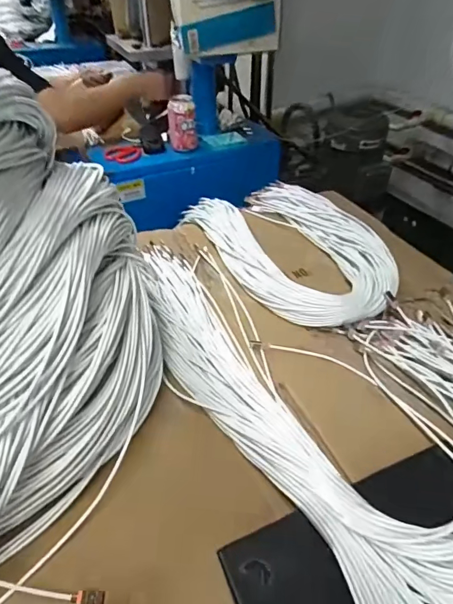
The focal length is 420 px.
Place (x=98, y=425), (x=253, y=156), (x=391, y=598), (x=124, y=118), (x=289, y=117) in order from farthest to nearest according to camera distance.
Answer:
1. (x=289, y=117)
2. (x=124, y=118)
3. (x=253, y=156)
4. (x=98, y=425)
5. (x=391, y=598)

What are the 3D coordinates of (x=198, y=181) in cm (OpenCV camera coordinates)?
(-6.8, -29.4, 101.6)

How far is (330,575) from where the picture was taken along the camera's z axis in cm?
33.1

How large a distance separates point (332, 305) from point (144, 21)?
970 millimetres

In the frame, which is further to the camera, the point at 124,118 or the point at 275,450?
the point at 124,118

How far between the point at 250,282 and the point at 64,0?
2.091m

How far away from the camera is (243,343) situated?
1.860 feet

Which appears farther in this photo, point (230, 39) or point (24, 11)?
point (24, 11)

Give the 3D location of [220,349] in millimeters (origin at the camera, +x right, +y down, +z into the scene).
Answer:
(-7, 61, 530)

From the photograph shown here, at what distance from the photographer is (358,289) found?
0.615m

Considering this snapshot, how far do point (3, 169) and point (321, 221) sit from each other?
0.568 m

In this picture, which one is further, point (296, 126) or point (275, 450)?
point (296, 126)

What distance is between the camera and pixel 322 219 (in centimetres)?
76.8

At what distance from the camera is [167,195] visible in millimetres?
1000

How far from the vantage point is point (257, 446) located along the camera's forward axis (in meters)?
0.408

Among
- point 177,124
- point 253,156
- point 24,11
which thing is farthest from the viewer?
point 24,11

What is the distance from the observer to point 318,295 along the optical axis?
0.615 meters

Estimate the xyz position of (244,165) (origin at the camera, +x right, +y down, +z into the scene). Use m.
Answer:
(0.046, -0.346, 1.052)

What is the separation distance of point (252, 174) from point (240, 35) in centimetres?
31.0

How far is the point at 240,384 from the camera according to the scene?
473 millimetres

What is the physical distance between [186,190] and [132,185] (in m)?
0.130

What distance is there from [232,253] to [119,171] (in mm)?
418

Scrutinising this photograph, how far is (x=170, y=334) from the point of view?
0.552m
